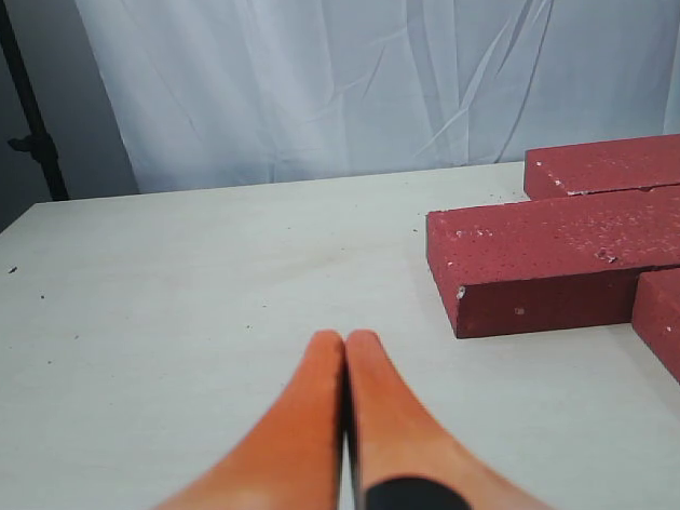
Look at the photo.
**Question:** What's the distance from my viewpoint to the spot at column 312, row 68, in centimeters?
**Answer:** about 67.2 cm

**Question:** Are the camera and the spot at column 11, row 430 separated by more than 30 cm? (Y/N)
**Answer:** Y

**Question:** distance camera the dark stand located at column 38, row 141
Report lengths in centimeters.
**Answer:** about 71.8 cm

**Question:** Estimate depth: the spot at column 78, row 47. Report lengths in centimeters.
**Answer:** about 66.8 cm

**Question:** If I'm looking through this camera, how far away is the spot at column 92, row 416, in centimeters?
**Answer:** about 38.0 cm

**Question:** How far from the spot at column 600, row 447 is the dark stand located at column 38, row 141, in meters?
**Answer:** about 0.737 m

